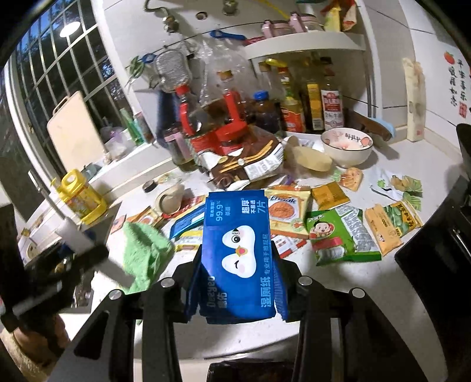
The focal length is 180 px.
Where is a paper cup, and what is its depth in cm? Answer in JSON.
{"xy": [169, 198], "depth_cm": 38.6}
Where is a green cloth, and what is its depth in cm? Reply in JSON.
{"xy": [144, 252], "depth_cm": 30.5}
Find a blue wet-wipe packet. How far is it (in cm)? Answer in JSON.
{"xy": [238, 252], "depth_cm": 9.8}
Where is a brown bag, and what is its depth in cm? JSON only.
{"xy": [244, 164], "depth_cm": 34.7}
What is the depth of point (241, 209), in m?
0.111
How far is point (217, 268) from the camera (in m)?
0.094
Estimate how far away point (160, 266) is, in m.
0.308
